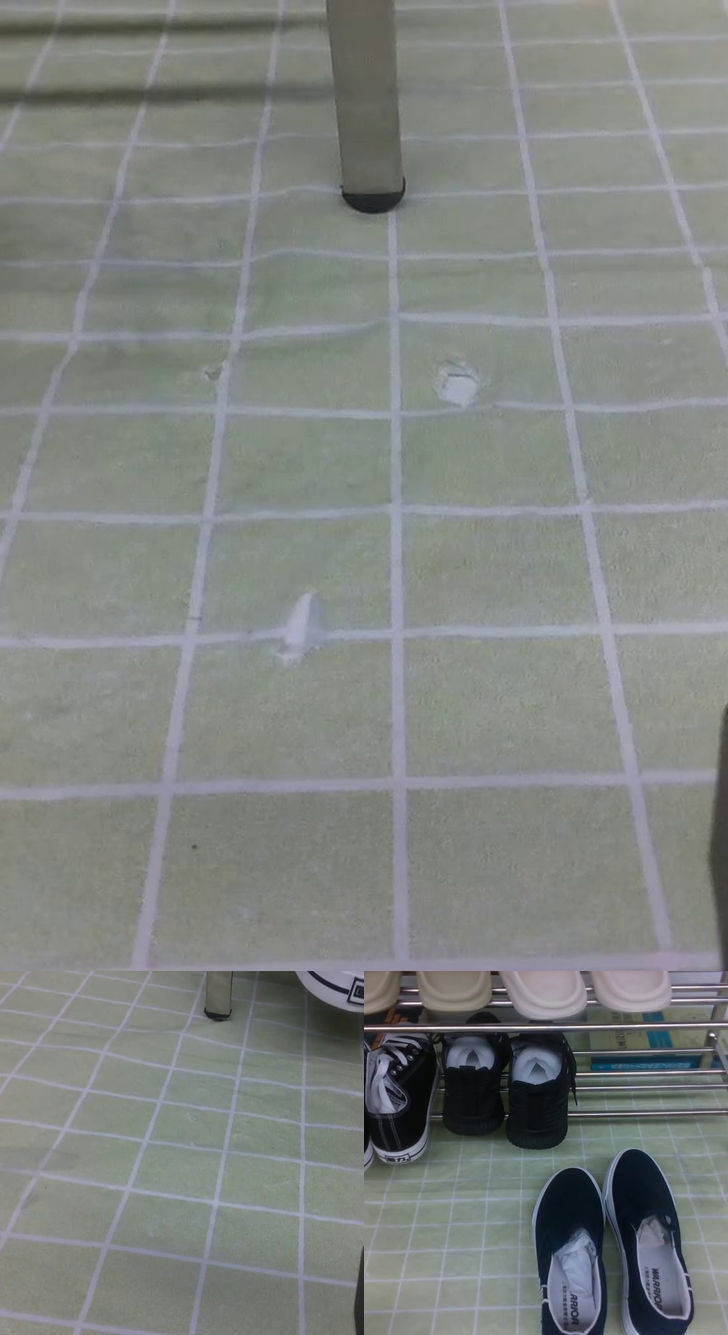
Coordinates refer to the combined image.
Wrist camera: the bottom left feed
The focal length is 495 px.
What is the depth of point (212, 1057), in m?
0.369
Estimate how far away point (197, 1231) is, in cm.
25.7
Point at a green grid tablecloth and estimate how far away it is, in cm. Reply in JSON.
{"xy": [164, 1149], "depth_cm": 29.6}
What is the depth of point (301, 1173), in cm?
29.6
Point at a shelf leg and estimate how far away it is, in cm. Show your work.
Pixel: (218, 990)
Opposite edges: (205, 988), (232, 989)
Size in the image = √((232 - 205)² + (989 - 988)²) = 27 px
Actual size ≈ 2.1 cm
Distance from the camera = focal length × actual size / size in the image = 495 × 2.1 / 27 = 38.5 cm
